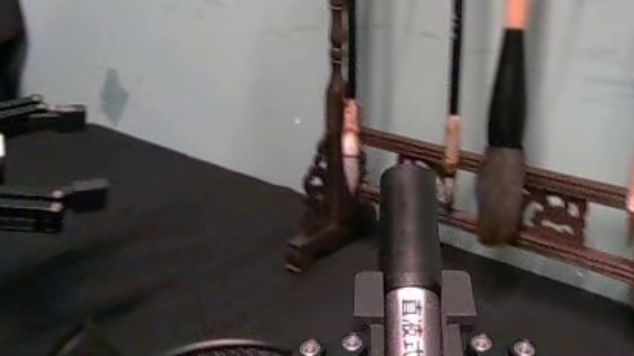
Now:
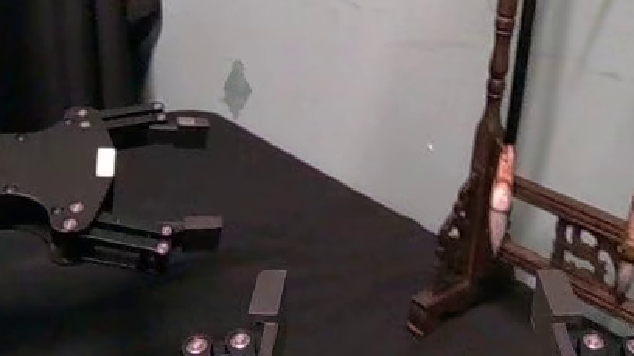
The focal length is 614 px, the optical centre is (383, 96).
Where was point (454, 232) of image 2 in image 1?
[317, 181]
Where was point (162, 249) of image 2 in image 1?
[55, 208]
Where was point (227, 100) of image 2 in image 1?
[105, 109]
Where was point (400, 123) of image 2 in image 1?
[268, 104]
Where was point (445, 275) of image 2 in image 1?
[314, 220]
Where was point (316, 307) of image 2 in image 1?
[205, 265]
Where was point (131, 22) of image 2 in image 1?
out of view
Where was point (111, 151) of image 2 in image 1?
out of view
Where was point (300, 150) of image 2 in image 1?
[181, 144]
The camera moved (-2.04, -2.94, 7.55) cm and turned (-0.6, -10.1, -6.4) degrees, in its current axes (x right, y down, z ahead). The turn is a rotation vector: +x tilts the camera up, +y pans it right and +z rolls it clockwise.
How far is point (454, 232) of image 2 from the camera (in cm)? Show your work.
Match in image 1: (317, 181)
Lens distortion: small
With the camera's turn undone = (317, 181) rotated by (0.6, 10.1, 6.4) degrees = (417, 172)
Disparity in y = 172 - 232 = -60 px
Pixels from centre = 172 - 96 = 76 px
Depth = (focal length * move down - pixels from centre * move ahead) / disparity = (614 * (-2.94) - 76 * 7.55) / (-60) = (-1805.16 - 573.8) / (-60) = -2378.96 / (-60) = 39.6 cm
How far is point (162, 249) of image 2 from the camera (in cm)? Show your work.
Match in image 1: (55, 208)
Lens distortion: small
With the camera's turn undone = (55, 208) rotated by (0.6, 10.1, 6.4) degrees = (175, 165)
Disparity in y = 165 - 249 = -84 px
Pixels from centre = 165 - 96 = 69 px
Depth = (focal length * move down - pixels from centre * move ahead) / disparity = (614 * (-2.94) - 69 * 7.55) / (-84) = (-1805.16 - 520.95) / (-84) = -2326.11 / (-84) = 27.7 cm
